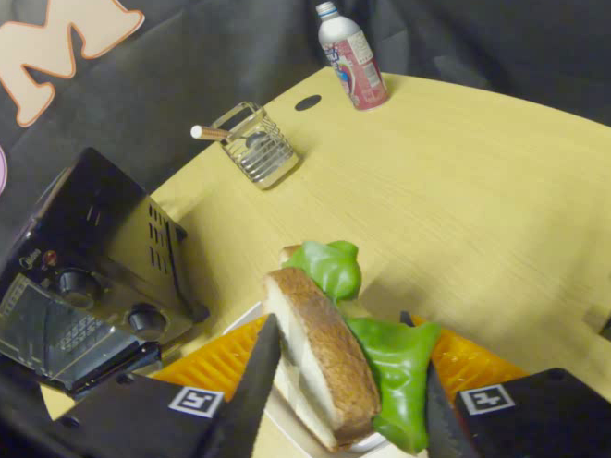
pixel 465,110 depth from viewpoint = 0.35 m.
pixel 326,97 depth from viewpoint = 0.54 m.
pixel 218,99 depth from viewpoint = 0.61 m.
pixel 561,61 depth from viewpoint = 0.36 m.
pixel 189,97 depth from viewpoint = 0.57 m.
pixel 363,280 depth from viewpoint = 0.25 m.
